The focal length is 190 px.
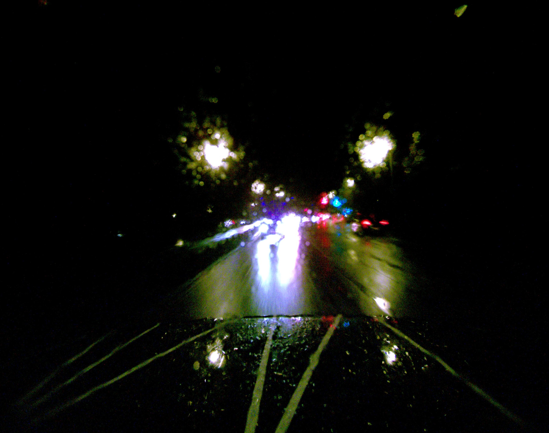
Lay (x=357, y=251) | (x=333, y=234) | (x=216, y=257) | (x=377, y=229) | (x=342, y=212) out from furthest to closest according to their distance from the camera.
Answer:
(x=342, y=212), (x=333, y=234), (x=377, y=229), (x=357, y=251), (x=216, y=257)

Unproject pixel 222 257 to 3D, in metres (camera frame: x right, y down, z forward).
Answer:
(-2.05, 1.48, 7.38)

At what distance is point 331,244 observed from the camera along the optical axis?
35.8ft

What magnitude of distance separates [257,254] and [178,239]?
4662 mm

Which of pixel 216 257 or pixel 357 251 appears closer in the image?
pixel 216 257

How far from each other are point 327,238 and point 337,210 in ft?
149

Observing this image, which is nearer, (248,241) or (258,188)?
(248,241)

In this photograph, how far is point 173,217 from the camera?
10.2 meters

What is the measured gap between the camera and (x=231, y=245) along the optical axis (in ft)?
32.5

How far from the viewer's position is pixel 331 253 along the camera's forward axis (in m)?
8.47

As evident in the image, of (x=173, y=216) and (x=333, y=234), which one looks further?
(x=333, y=234)

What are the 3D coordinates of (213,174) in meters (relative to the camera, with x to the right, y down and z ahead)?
(-6.64, -4.69, 20.53)

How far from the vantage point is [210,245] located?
7.23 m

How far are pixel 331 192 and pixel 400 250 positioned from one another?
37210 millimetres

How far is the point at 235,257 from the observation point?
7.88 meters

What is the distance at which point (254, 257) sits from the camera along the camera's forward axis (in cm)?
788

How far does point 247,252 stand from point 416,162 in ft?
70.0

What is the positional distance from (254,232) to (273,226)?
4.76 metres

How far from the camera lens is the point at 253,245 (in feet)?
35.9

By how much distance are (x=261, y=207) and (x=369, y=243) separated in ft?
108

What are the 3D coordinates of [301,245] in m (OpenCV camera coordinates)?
(1.47, 1.52, 11.06)

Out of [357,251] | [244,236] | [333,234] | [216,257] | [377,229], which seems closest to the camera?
[216,257]

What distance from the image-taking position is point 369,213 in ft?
123
